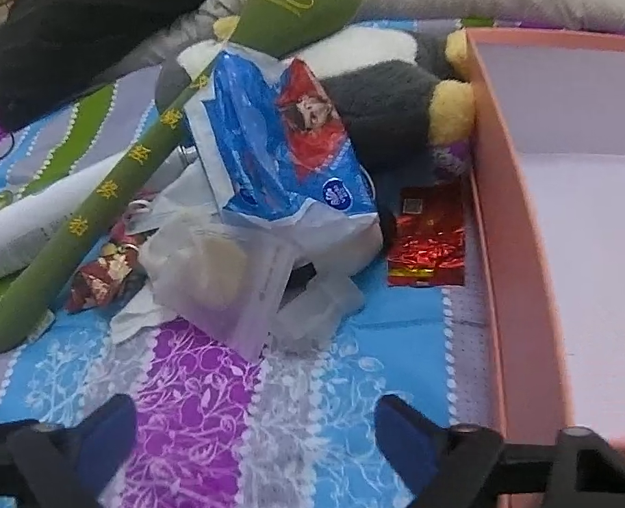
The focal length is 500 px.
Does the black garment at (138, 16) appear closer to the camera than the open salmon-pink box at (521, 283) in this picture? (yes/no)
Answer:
No
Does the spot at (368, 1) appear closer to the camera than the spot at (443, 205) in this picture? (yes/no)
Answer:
No
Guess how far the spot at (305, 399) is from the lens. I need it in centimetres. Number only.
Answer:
29.3
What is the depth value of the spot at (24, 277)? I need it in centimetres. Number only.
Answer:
36.1
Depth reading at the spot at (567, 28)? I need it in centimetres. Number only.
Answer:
58.1
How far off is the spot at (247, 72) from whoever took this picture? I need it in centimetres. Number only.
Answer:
33.5
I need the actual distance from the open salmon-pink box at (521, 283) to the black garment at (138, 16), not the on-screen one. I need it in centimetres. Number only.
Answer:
59.3
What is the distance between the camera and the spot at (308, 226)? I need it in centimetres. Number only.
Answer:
30.9
